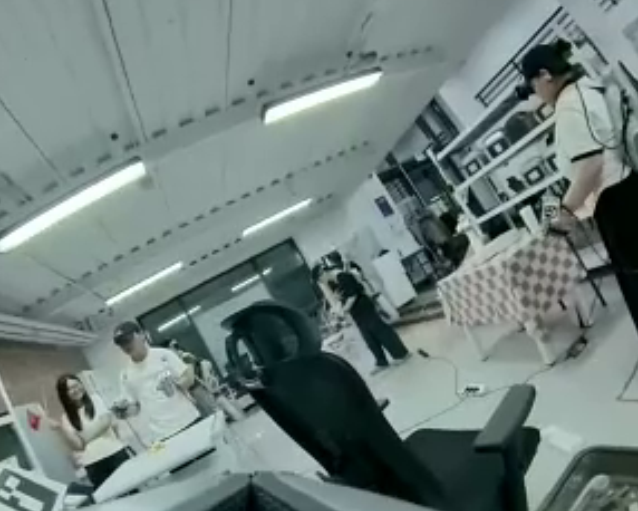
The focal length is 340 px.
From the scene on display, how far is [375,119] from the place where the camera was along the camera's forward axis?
4609 millimetres

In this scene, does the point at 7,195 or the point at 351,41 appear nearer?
the point at 7,195

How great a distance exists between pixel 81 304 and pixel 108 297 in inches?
14.94

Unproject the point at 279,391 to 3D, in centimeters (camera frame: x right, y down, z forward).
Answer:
(-8.8, 32.6, 76.1)

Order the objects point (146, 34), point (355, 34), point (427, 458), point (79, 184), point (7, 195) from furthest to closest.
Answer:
point (355, 34)
point (79, 184)
point (7, 195)
point (146, 34)
point (427, 458)

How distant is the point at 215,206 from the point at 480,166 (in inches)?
128.41

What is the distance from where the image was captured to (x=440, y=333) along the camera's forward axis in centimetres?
406.7

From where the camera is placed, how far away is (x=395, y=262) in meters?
5.184

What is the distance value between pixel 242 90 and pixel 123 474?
289.6 centimetres

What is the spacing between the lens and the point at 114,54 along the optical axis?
1.616m

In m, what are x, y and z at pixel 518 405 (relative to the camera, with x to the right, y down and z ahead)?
(0.491, 0.338, 0.723)

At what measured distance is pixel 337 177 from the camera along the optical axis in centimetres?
493.8

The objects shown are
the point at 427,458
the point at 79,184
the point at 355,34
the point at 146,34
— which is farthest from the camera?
the point at 355,34

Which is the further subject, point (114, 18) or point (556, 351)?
point (556, 351)

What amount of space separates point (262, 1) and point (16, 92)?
5.188 feet

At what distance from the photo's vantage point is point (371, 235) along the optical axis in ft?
16.530

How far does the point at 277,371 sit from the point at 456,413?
1.873 meters

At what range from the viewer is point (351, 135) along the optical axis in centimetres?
466.2

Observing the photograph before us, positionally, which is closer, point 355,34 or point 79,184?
point 79,184

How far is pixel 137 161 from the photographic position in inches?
80.95

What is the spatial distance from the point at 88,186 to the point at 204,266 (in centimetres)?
251.9

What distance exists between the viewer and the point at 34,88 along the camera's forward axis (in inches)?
55.51

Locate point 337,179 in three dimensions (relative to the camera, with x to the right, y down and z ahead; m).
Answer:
(0.283, -1.096, 4.934)
